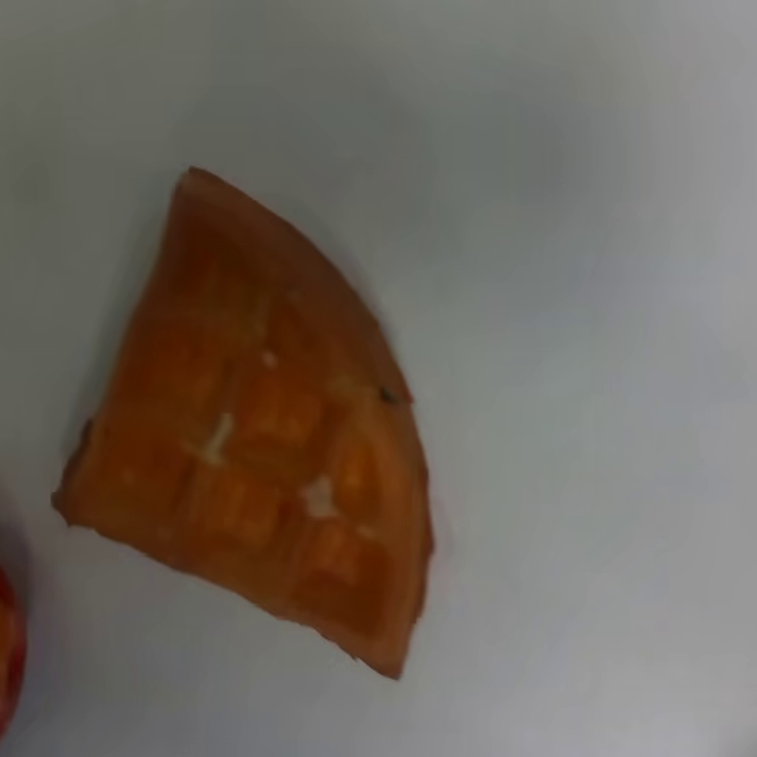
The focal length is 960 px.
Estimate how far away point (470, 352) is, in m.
0.22
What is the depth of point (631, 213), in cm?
21.5
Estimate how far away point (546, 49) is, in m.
0.22
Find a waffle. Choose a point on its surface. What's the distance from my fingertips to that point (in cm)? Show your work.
Where the fingertips would meet: pixel (389, 618), depth: about 12.0 cm
Waffle: pixel (251, 456), depth: about 18.2 cm
Forward = object depth - fingertip depth = 18.2 - 12.0 = 6.2 cm
Right of the fingertips: about -2.5 cm
Down from the fingertips: about -1.5 cm
Straight-line distance = sqrt(forward^2 + right^2 + down^2) = sqrt(6.2^2 + (-2.5)^2 + (-1.5)^2) = 6.9 cm
